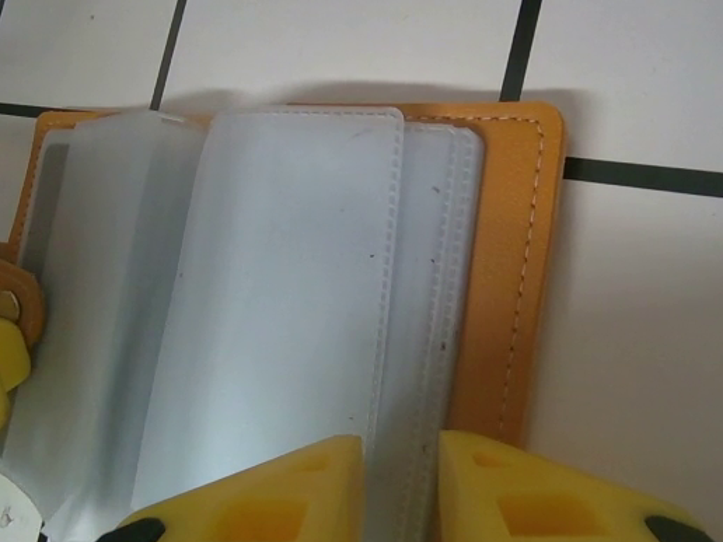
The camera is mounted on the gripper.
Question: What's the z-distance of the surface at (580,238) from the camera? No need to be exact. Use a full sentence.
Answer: The distance between the lens and the surface at (580,238) is 4 inches.

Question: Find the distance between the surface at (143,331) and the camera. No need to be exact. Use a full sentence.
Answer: From where the picture was taken, the surface at (143,331) is about 5 inches away.

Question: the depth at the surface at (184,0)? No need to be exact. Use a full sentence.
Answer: The surface at (184,0) has a depth from the camera of 6 inches.

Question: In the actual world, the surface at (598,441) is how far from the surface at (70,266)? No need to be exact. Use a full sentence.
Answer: As the crow flies, the surface at (598,441) to the surface at (70,266) is 5 inches.

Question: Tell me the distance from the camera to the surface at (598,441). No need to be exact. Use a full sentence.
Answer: In camera coordinates, the surface at (598,441) has a depth of 3 inches.

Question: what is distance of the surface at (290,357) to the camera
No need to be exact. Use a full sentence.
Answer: The distance from the camera to the surface at (290,357) is 4 inches.

